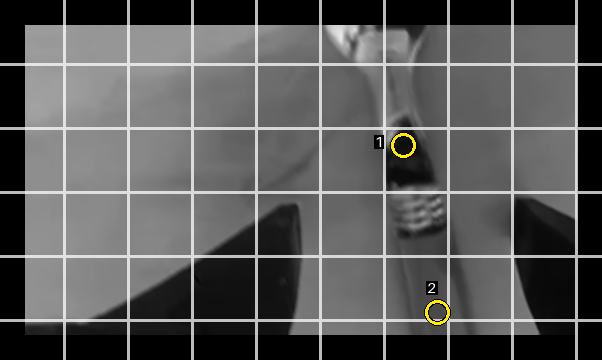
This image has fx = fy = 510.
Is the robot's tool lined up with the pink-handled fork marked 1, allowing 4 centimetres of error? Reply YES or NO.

YES

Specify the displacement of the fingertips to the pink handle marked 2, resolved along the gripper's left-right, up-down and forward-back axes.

The move is 0.7 centimetres right, 1.7 centimetres down and 0.7 centimetres back.

